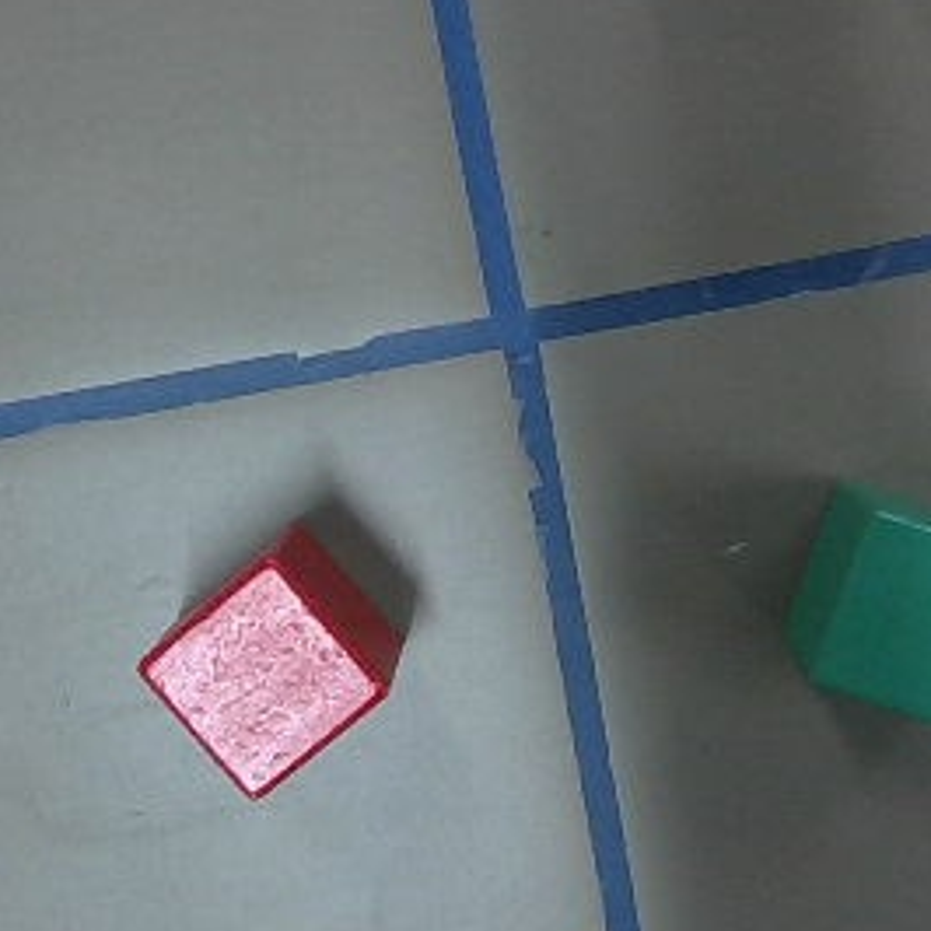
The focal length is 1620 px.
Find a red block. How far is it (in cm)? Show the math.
Position in the image: (285, 656)
Endpoints: (218, 592), (337, 734)
Apparent size = sqrt((337 - 218)^2 + (734 - 592)^2) = 185 px
Physical size: about 4.8 cm
Depth = focal length * physical size / apparent size = 1620 * 4.8 / 185 = 42.0 cm
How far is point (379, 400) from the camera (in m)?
0.462
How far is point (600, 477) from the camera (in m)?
0.463
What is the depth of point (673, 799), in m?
0.475
